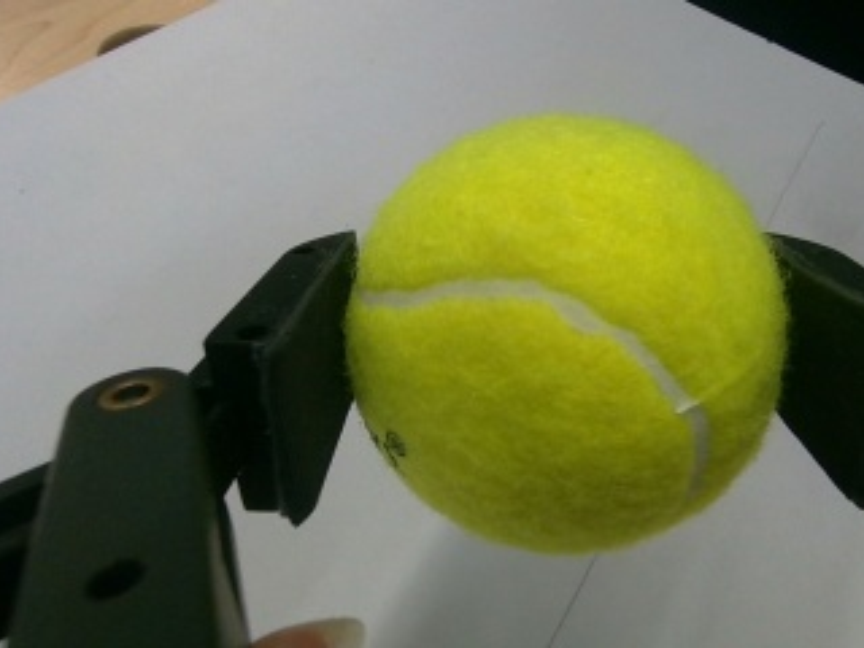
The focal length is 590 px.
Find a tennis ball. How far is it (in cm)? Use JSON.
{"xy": [568, 303], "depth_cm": 7.5}
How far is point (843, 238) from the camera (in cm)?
28.6
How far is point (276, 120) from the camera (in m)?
0.268
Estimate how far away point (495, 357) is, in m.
0.077
